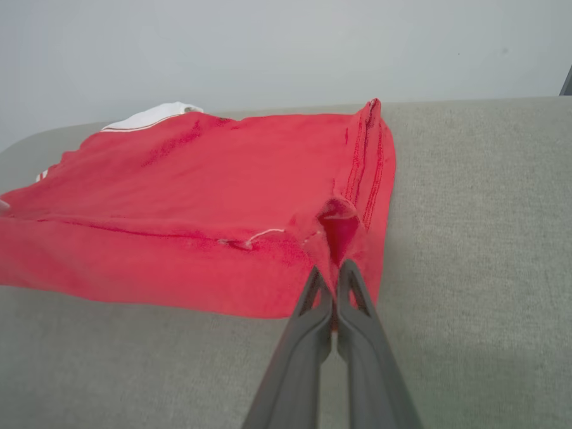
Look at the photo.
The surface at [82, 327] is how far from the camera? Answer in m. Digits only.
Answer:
0.288
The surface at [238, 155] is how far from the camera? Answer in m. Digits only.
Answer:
0.336
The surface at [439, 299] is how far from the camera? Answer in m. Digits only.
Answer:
0.203
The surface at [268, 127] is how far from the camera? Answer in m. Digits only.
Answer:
0.362
